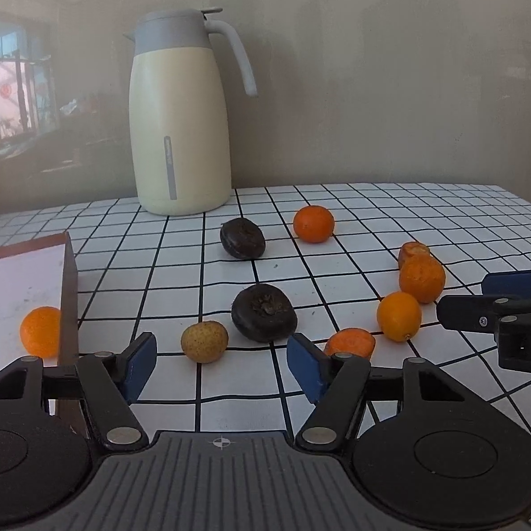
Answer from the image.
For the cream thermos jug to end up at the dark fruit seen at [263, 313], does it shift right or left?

Right.

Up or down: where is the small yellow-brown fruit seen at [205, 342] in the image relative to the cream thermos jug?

Down.

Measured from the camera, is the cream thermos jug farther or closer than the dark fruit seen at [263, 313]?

Farther.

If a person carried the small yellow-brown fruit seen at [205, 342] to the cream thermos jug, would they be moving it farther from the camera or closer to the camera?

Farther.

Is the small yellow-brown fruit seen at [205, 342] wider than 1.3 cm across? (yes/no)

Yes.

